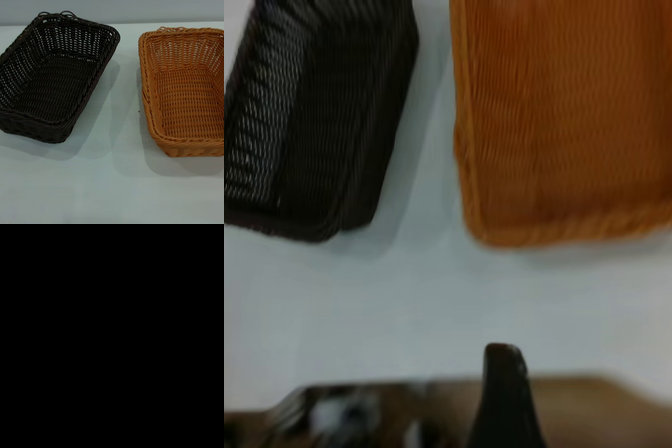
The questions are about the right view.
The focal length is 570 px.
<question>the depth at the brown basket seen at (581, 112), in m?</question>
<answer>The camera is 0.511 m from the brown basket seen at (581, 112).</answer>
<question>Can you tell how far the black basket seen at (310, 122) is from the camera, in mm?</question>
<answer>I'd estimate 662 mm.</answer>
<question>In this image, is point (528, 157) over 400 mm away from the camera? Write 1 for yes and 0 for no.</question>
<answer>1</answer>
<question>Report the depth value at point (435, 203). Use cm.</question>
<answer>I'd estimate 56.6 cm.</answer>
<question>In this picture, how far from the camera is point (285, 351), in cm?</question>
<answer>That's 61.2 cm.</answer>
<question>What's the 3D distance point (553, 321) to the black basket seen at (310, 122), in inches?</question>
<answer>About 14.4 in apart.</answer>
